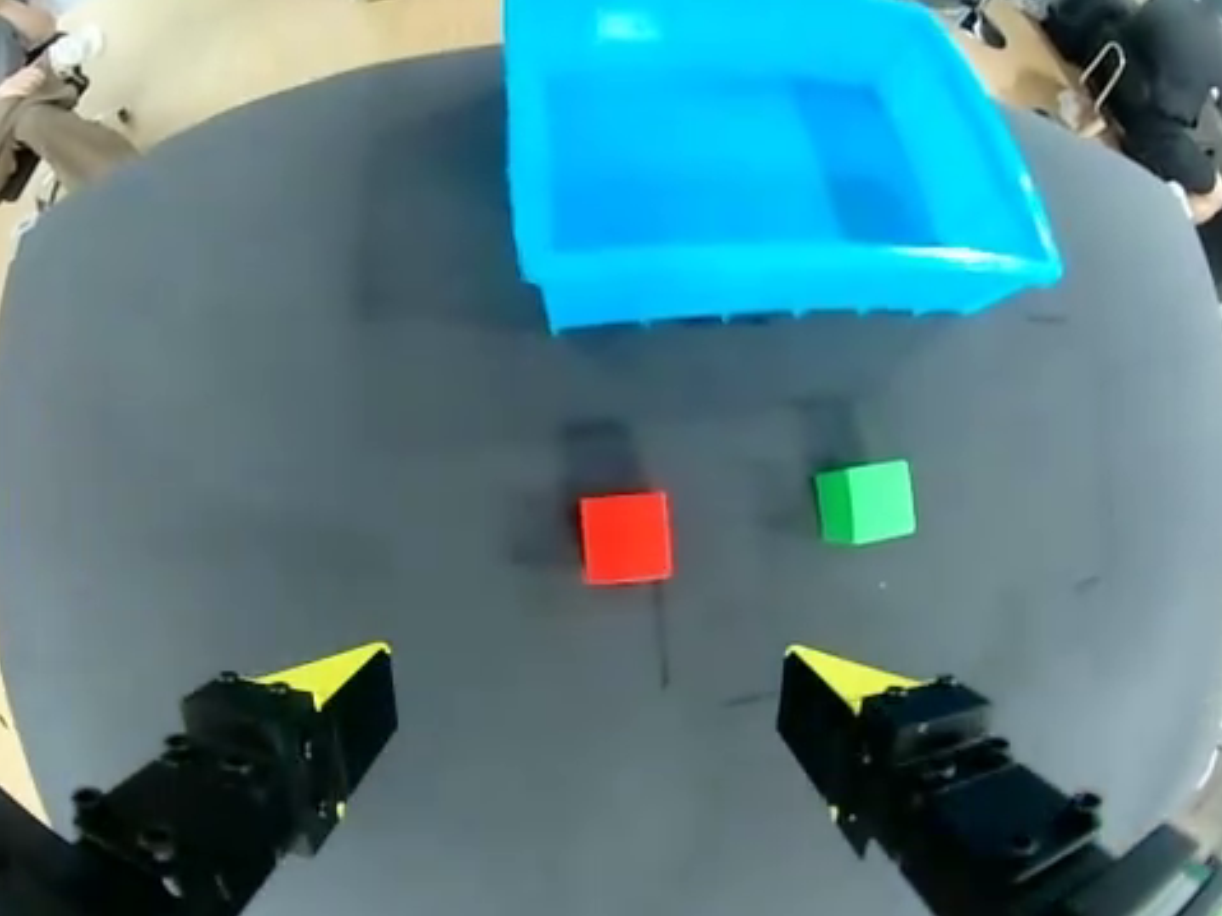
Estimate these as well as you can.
### Which side of the green cube at x=863, y=503 needs a block so the red cube at x=626, y=524 can't slide sideways into it, left or right, from the camera's view?
left

### If the arm carries something sideways from the green cube at x=863, y=503 to the red cube at x=626, y=524, which direction does it move across the picture, left or right?
left

